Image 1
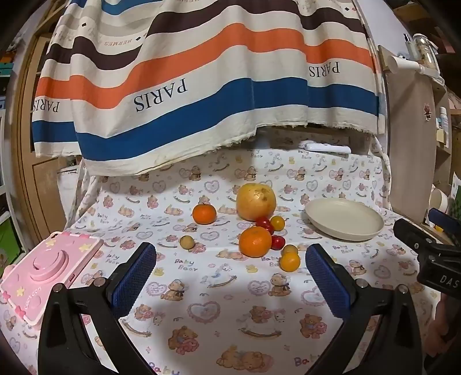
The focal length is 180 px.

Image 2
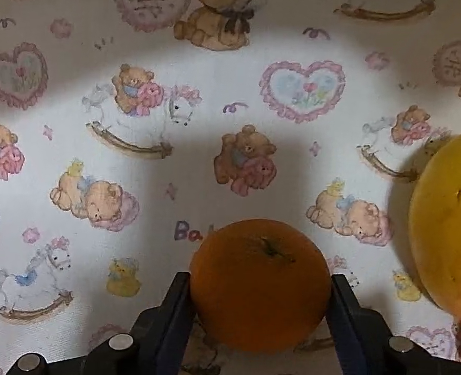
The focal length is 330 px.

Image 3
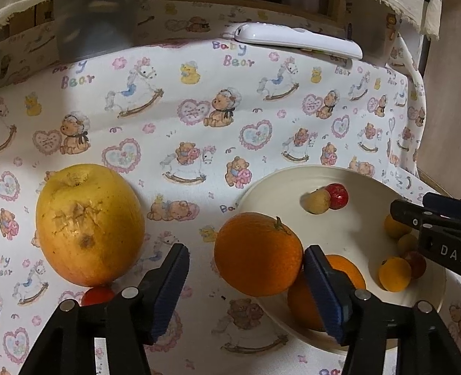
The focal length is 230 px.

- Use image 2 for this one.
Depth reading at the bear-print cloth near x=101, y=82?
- Around 5.0 in.
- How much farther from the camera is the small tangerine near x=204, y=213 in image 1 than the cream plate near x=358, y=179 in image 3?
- 5.1 in.
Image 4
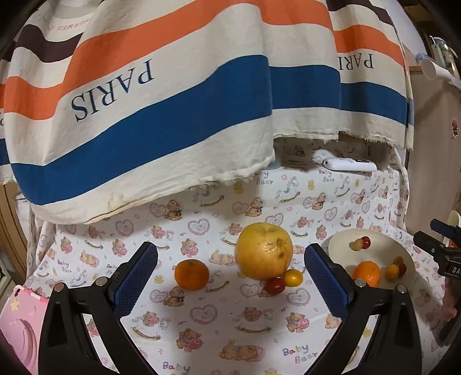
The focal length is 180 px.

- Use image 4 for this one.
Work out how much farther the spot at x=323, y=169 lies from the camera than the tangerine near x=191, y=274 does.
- Around 3.3 in.
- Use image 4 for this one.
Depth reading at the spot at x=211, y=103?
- Around 6.3 in.
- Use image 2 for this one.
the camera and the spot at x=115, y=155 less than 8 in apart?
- Yep.
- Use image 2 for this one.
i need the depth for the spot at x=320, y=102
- Around 5.3 in.
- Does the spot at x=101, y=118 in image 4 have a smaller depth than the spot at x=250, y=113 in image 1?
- Yep.
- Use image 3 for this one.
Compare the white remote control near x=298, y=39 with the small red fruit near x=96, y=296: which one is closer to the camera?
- The small red fruit.
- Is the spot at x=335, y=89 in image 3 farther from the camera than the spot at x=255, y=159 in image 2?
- Yep.
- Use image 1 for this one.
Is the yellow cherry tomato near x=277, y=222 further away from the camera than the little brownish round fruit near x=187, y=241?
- Yep.
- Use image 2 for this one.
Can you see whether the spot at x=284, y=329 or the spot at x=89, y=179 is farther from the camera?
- The spot at x=89, y=179.
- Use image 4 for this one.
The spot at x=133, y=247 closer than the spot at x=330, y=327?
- Nope.
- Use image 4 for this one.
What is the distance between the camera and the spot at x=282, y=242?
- Around 9.0 in.
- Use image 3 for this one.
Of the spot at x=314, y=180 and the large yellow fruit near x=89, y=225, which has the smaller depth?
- The large yellow fruit near x=89, y=225.
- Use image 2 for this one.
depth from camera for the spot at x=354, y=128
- Around 5.7 in.
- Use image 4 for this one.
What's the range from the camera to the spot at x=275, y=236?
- Around 9.2 in.
